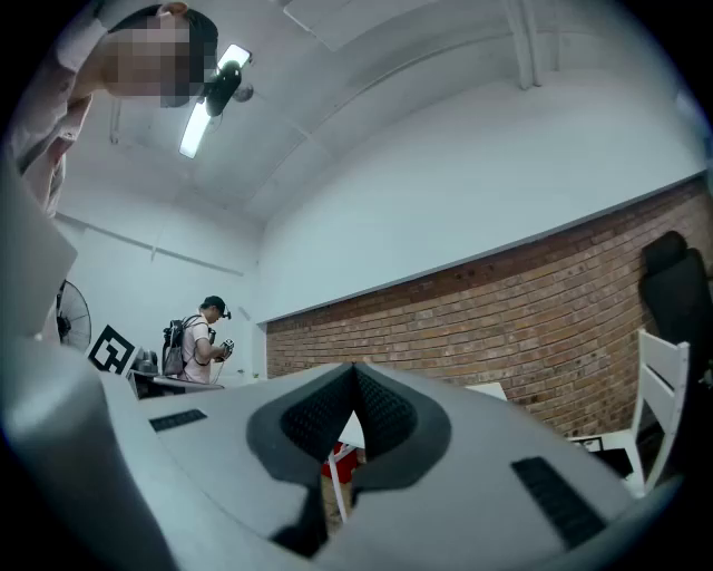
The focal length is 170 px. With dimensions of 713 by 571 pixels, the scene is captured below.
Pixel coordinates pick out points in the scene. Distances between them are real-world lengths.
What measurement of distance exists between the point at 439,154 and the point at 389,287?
1066mm

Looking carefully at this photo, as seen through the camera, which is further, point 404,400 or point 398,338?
point 398,338

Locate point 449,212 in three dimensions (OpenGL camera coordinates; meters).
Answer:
(0.545, 0.413, -0.886)

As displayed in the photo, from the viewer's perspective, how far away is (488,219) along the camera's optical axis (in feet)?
2.443

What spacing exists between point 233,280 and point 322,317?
5.163ft

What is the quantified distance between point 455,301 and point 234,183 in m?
2.920

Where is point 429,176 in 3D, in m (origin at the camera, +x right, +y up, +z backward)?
(0.501, 0.735, -1.013)

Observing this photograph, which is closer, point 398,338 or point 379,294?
point 398,338

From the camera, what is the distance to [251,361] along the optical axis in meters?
1.832

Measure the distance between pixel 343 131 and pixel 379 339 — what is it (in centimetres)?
208.1

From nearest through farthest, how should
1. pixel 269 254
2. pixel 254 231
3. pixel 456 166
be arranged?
1. pixel 456 166
2. pixel 269 254
3. pixel 254 231

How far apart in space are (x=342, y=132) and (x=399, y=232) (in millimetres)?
1433

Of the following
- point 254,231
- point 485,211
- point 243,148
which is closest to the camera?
point 485,211

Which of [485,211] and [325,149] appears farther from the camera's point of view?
[325,149]

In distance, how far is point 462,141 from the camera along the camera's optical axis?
2.950ft

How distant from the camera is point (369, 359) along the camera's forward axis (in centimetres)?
112.6

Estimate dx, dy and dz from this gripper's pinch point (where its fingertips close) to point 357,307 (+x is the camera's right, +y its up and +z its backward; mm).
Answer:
(2, -144, -1194)

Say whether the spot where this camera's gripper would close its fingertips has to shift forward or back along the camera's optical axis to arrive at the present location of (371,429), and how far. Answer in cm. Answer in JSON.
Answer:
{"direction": "back", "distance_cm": 2.6}

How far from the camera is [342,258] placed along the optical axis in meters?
1.320

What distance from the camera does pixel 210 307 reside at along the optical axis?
4.066 feet

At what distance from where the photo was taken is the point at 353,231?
1.316 m

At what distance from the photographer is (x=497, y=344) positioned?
27.61 inches

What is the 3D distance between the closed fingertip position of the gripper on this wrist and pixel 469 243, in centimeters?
94.3

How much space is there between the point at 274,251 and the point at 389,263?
1.751m

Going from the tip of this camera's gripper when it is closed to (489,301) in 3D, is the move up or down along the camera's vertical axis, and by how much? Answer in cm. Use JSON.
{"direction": "down", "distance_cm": 5.4}

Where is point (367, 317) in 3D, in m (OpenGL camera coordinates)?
(0.069, -0.261, -1.226)

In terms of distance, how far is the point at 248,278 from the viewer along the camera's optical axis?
7.359ft
